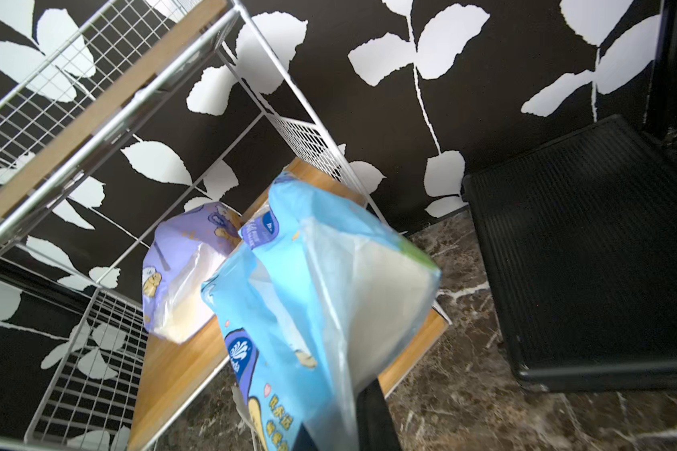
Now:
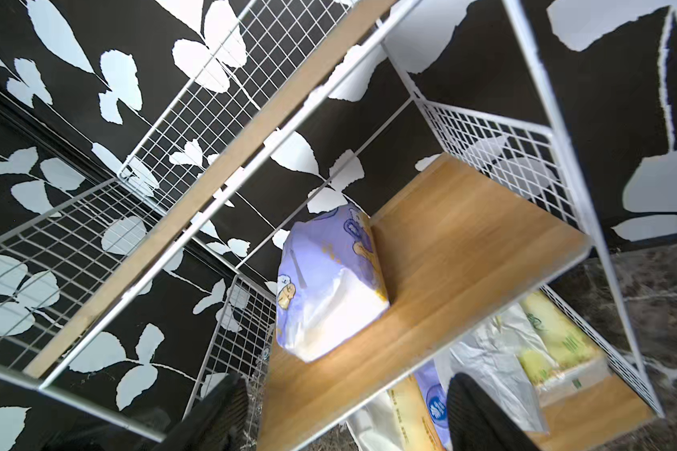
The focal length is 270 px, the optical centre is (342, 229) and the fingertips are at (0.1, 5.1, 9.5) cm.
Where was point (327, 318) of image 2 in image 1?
[194, 292]
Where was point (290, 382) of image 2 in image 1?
[163, 369]
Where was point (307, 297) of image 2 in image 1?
[172, 279]
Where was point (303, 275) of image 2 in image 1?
[167, 259]
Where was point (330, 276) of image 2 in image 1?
[190, 252]
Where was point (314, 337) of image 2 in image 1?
[183, 312]
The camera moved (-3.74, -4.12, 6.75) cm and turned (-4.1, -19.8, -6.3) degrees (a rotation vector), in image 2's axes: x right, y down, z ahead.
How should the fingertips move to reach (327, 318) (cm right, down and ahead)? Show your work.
Match in image 1: (194, 292)
Lens distortion: small
With the camera's turn undone = (194, 292) rotated by (4.1, 19.8, 6.3) degrees = (296, 256)
Parallax in y = 256 − 318 = -62 px
Pixels from centre = 256 − 229 = 27 px
Depth = (focal length × move down − pixels from centre × move ahead) / parallax = (270 × (-4.12) − 27 × 6.75) / (-62) = (-1112.4 − 182.25) / (-62) = -1294.65 / (-62) = 20.9 cm
Right of the camera ≈ -1.2 cm
Down from the camera ≈ 6.4 cm
Offset = (right, down, depth) − fingertips = (-1.2, 6.4, 20.9) − (0.1, 5.1, 9.5) = (-1.3, 1.3, 11.4) cm
Is that point where the fingertips would close? no
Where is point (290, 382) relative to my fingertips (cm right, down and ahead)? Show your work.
Match in image 1: (163, 369)
Lens distortion: small
With the camera's turn undone = (163, 369) rotated by (4.1, 19.8, 6.3) degrees = (269, 315)
Parallax in y = 315 − 382 = -67 px
Pixels from centre = 315 − 229 = 86 px
Depth = (focal length × move down − pixels from centre × move ahead) / parallax = (270 × (-4.12) − 86 × 6.75) / (-67) = (-1112.4 − 580.5) / (-67) = -1692.9 / (-67) = 25.3 cm
Right of the camera ≈ -4.9 cm
Down from the camera ≈ 13.4 cm
Offset = (right, down, depth) − fingertips = (-4.9, 13.4, 25.3) − (0.1, 5.1, 9.5) = (-5.0, 8.3, 15.8) cm
Is that point where the fingertips would close? no
